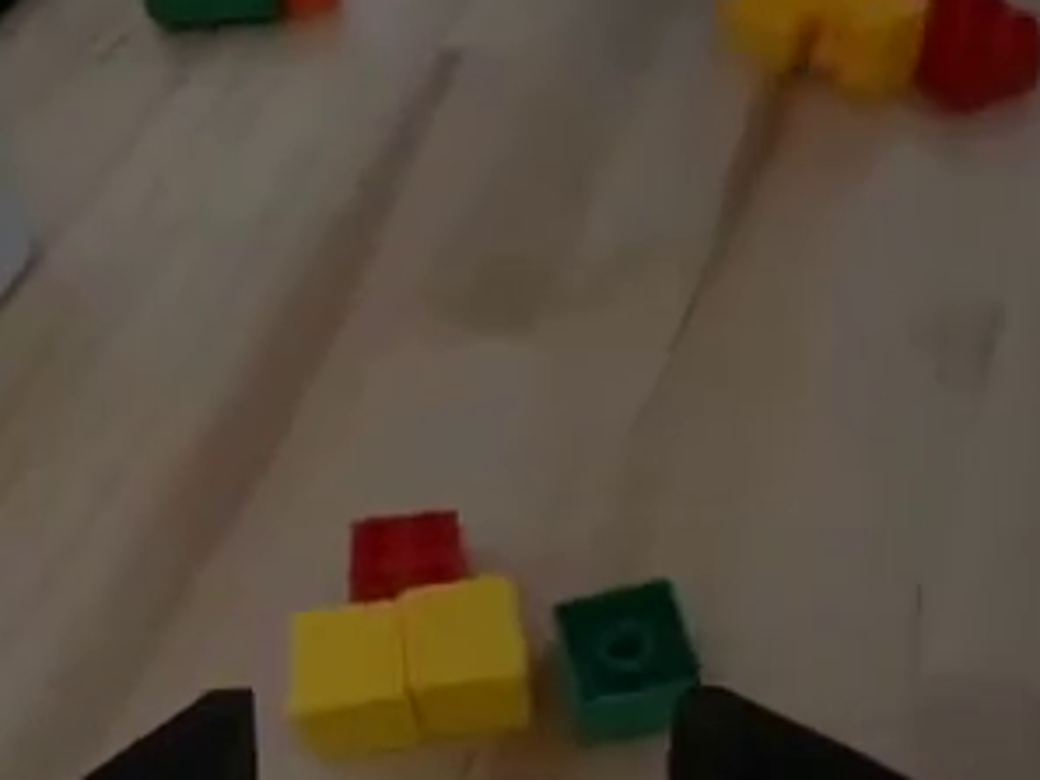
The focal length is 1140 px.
Prompt: In a Ken Burns effect going from the green block seen at (x=625, y=645) to the red block seen at (x=407, y=547), does the view drift left or right?
Response: left

Prompt: Counting pixel columns from the left edge, does the red block seen at (x=407, y=547) sit in a lower-numbered column than the green block seen at (x=625, y=645)?
Response: yes

